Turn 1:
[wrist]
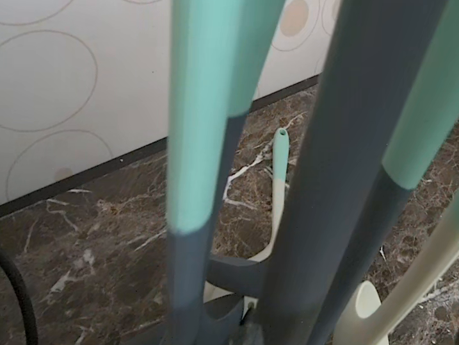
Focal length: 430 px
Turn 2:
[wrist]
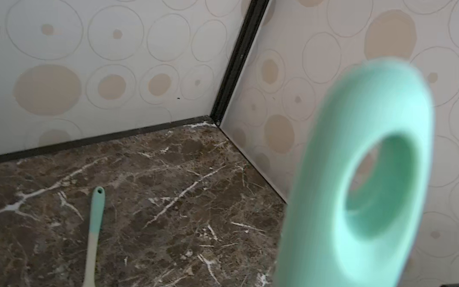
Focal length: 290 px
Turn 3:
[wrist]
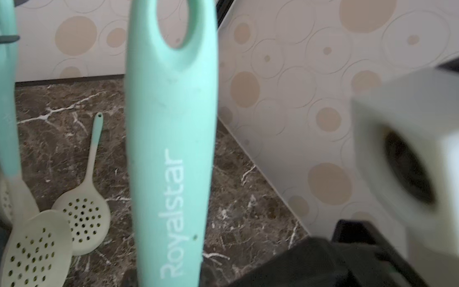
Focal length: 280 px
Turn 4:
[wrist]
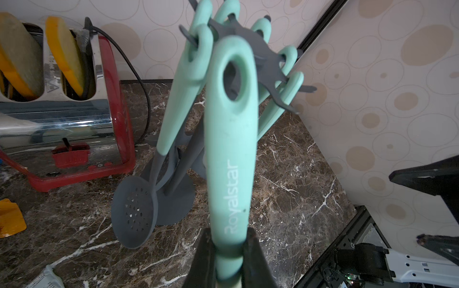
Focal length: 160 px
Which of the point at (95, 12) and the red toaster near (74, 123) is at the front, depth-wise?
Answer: the red toaster near (74, 123)
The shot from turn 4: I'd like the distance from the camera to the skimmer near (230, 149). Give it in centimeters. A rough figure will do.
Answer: 6 centimetres
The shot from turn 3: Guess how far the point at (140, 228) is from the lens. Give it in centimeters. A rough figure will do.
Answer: 6 centimetres
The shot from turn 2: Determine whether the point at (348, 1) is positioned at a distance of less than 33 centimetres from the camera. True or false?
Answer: false
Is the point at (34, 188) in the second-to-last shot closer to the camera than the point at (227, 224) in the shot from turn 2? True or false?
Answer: true
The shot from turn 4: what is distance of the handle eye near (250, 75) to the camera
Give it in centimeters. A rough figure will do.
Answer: 5 centimetres
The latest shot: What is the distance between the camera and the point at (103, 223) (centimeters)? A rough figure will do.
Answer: 34 centimetres
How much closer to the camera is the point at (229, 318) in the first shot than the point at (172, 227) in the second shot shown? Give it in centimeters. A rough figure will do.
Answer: 37 centimetres
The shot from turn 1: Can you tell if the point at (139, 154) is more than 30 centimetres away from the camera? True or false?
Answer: true
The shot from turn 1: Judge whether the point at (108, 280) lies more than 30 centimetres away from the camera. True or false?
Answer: true
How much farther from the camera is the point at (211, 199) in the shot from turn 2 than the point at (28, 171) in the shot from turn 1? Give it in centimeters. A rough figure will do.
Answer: 15 centimetres
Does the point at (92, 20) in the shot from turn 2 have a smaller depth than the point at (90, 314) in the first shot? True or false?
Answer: false
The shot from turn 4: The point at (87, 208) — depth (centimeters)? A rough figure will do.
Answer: 34 centimetres
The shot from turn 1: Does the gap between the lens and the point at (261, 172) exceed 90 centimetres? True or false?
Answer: false
